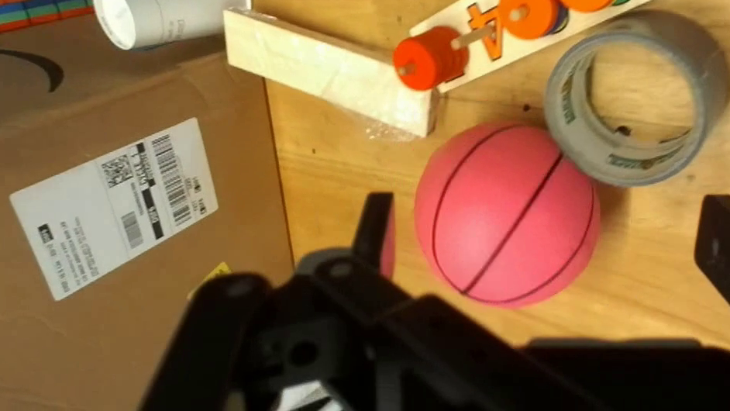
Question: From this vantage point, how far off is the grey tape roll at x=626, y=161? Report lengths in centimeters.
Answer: About 34.0 centimeters from the camera.

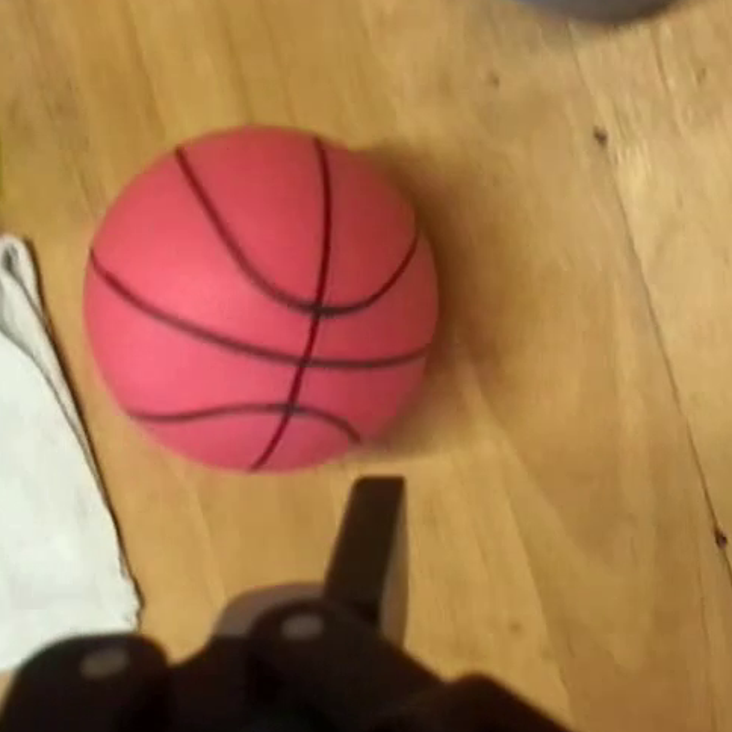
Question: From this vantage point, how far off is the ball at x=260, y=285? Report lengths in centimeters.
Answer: About 32.7 centimeters from the camera.

